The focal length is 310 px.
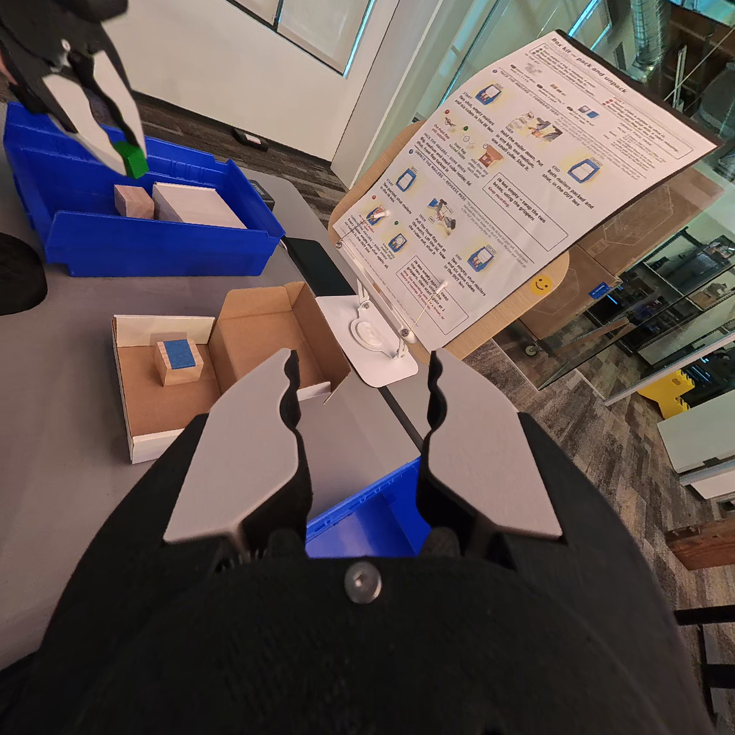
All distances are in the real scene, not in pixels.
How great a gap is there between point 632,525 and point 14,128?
315.8 cm

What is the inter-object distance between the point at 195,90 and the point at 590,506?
339.7cm

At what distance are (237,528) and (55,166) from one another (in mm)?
646

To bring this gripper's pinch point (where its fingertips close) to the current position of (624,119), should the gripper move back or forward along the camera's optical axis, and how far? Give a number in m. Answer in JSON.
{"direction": "forward", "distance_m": 0.245}

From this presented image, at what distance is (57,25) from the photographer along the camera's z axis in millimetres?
262

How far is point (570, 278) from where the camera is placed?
8.479 ft

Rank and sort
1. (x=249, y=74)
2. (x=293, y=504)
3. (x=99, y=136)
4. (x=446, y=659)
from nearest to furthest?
1. (x=446, y=659)
2. (x=293, y=504)
3. (x=99, y=136)
4. (x=249, y=74)

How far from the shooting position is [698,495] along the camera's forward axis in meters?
3.10

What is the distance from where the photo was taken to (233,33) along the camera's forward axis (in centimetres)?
220.6

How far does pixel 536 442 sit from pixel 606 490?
284.0 centimetres

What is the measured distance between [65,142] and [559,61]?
2.279 feet

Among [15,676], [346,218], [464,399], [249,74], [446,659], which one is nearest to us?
[446,659]

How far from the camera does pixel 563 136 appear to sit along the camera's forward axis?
39.3 centimetres

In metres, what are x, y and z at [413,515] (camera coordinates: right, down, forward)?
(0.059, 0.192, 0.401)

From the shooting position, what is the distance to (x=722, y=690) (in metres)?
1.56

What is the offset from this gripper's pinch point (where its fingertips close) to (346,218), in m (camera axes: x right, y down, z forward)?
(-0.033, -0.242, 0.370)

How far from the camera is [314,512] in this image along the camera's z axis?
0.37 metres

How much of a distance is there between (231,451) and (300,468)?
0.02 m

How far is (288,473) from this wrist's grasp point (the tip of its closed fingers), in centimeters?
8.1

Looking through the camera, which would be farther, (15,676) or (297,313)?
(297,313)

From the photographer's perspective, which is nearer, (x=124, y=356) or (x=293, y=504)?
(x=293, y=504)

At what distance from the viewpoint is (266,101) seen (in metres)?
2.65

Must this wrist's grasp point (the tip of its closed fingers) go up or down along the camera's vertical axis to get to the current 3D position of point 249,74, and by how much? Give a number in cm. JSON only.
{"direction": "up", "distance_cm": 230.9}

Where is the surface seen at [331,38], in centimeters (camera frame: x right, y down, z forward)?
(-29.9, -274.1, 257.2)

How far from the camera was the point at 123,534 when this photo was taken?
0.06 meters

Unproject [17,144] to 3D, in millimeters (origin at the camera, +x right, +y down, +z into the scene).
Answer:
(-457, -292, 403)

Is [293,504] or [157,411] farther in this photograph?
[157,411]
